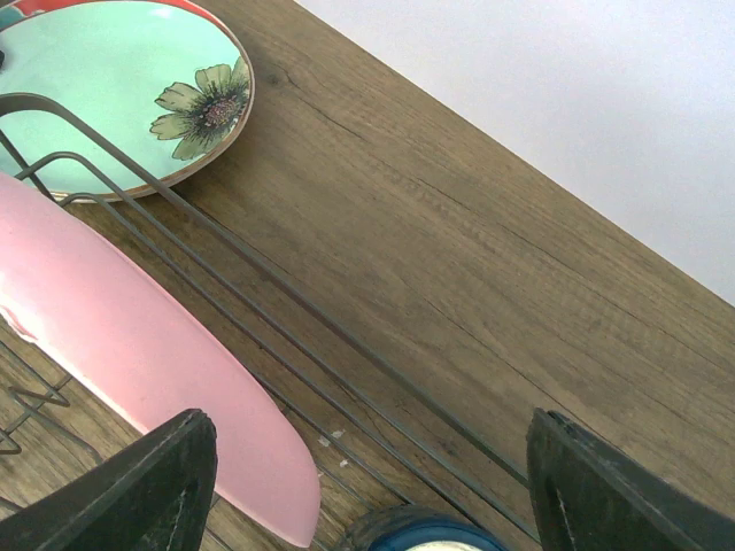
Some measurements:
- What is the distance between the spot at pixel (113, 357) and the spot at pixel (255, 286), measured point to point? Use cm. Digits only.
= 21.6
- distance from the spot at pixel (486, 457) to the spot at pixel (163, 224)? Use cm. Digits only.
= 27.4
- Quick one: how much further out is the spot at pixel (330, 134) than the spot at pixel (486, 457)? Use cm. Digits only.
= 9.1
